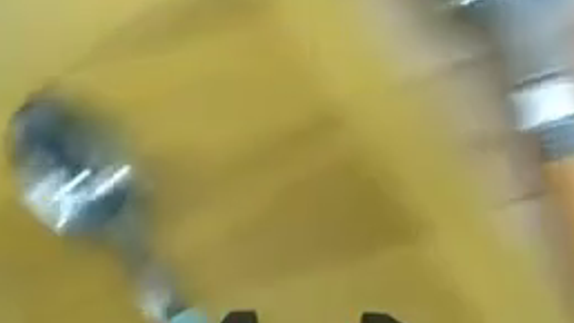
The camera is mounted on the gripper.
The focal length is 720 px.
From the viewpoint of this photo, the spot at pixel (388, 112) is 198 mm away.
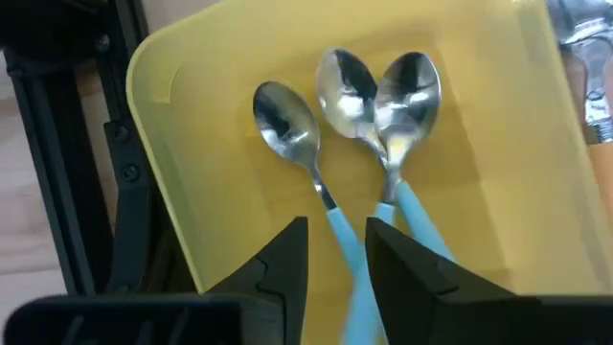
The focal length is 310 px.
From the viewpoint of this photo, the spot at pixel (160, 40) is 103 mm away.
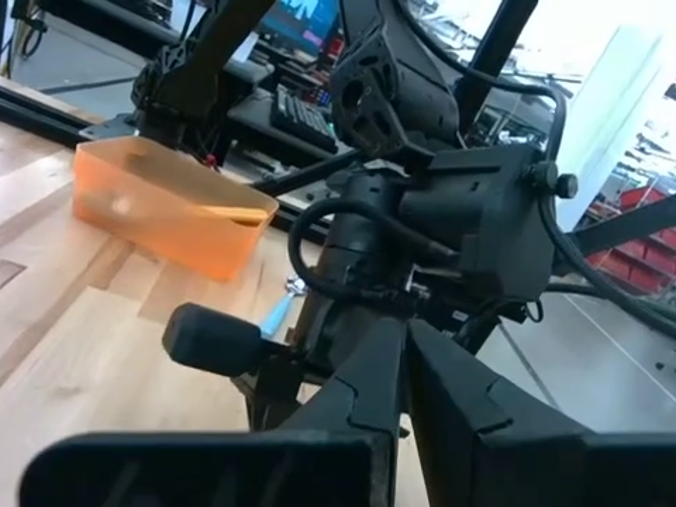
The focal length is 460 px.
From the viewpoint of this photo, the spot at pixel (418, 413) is 87 mm away.
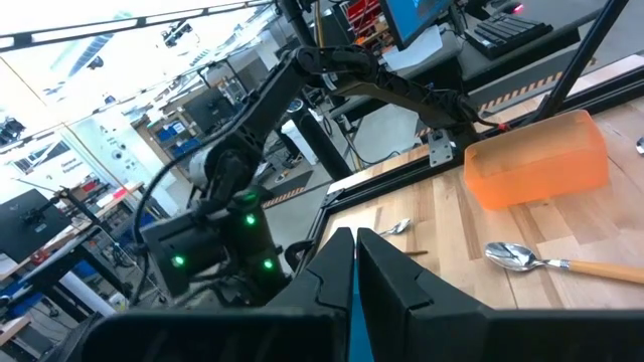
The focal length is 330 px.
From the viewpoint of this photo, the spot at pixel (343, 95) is 508 mm away.
